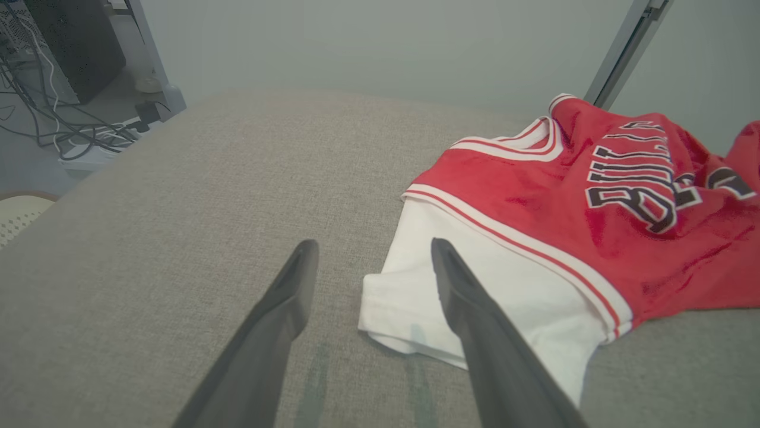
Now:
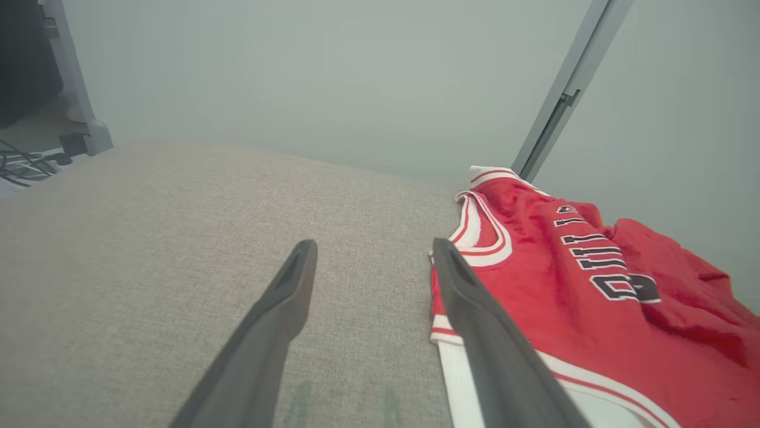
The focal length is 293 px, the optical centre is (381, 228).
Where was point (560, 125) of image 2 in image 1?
[643, 44]
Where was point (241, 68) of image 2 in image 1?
[300, 15]
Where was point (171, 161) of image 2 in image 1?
[260, 104]
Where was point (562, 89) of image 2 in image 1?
[645, 4]
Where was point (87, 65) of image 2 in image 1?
[157, 29]
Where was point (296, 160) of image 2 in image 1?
[368, 97]
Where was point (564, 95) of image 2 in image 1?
[649, 8]
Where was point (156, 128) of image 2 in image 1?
[224, 87]
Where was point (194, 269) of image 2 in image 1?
[310, 185]
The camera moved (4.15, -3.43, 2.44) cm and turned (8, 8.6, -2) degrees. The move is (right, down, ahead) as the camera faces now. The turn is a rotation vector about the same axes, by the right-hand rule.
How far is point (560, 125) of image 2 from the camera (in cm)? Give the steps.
Same point in image 1: (643, 44)
Lens distortion: too large to triangulate
Estimated depth ≈ 63.2 cm
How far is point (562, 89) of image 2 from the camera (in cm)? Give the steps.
Same point in image 1: (645, 4)
Lens distortion: too large to triangulate
Estimated depth ≈ 58.7 cm
